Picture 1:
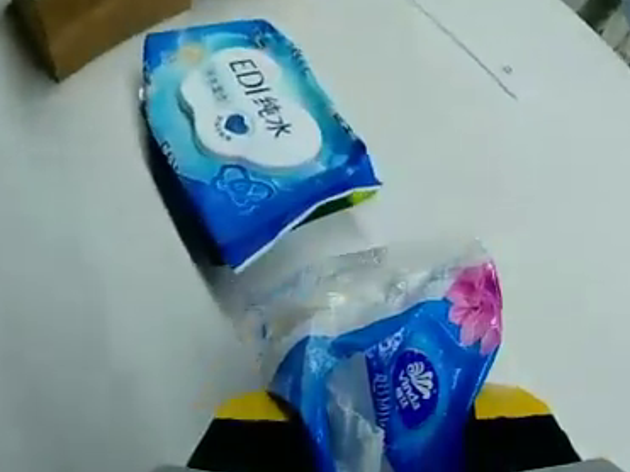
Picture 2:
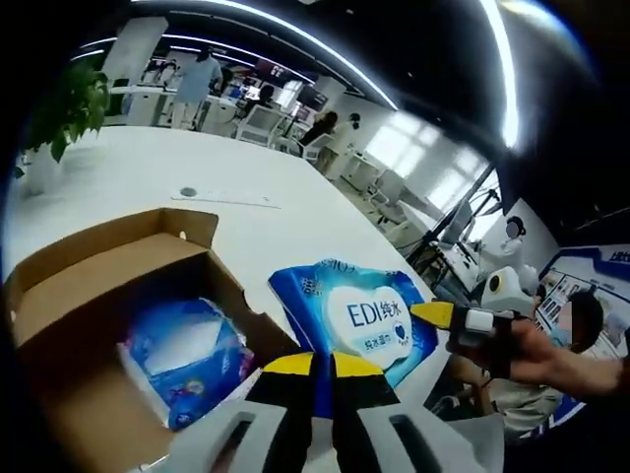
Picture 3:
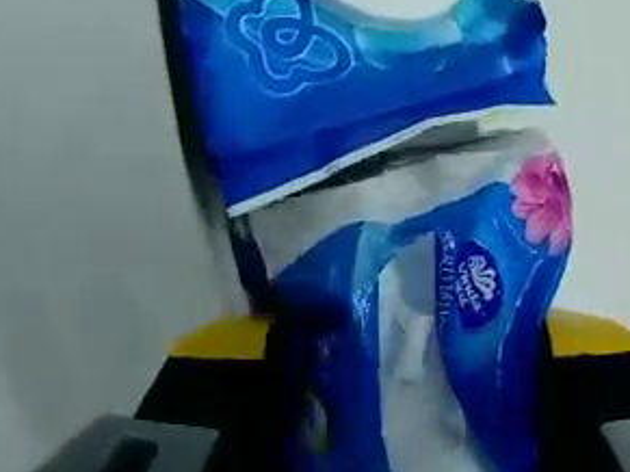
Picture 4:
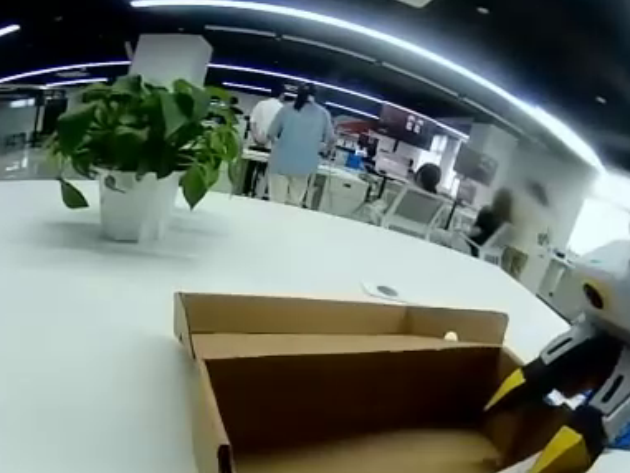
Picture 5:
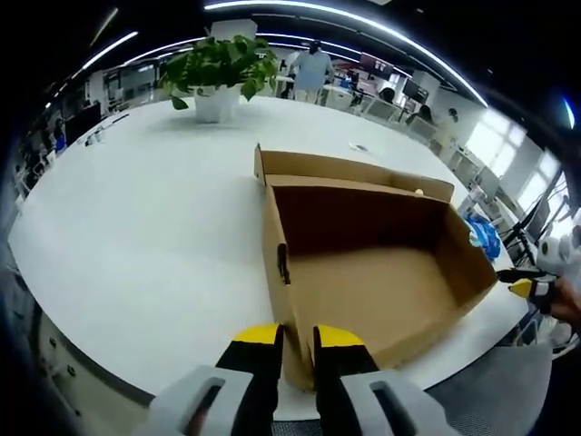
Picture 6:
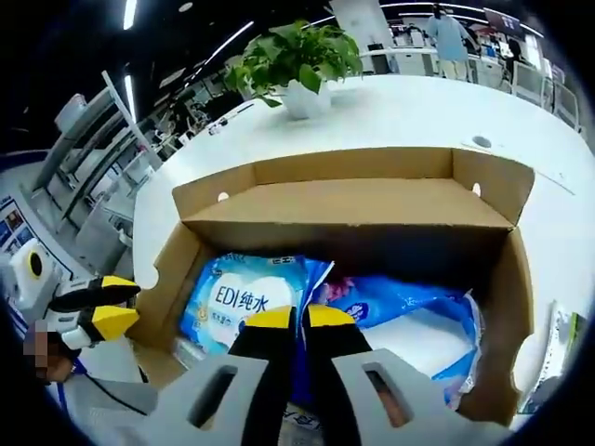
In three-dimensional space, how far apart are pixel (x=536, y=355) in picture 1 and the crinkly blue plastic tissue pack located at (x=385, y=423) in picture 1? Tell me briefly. Around 197 mm, point to point.
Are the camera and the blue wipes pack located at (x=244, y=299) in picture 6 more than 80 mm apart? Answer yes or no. yes
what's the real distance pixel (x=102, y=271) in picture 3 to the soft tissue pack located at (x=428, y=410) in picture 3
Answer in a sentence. That's roughly 112 mm.
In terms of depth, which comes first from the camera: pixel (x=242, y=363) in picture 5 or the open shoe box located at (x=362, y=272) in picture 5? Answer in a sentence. I'd say pixel (x=242, y=363) in picture 5.
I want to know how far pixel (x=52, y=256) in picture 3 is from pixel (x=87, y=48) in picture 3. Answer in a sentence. It comes to 73 mm.
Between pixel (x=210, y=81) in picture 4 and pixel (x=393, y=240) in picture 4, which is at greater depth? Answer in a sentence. Pixel (x=210, y=81) in picture 4 is more distant.
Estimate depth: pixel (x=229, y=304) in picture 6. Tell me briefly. Maybe 163 mm.
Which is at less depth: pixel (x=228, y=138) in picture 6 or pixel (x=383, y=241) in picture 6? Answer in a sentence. Pixel (x=383, y=241) in picture 6 is nearer.
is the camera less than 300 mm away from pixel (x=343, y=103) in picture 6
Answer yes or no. no
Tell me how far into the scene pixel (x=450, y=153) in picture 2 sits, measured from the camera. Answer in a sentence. Pixel (x=450, y=153) in picture 2 sits about 3356 mm away.
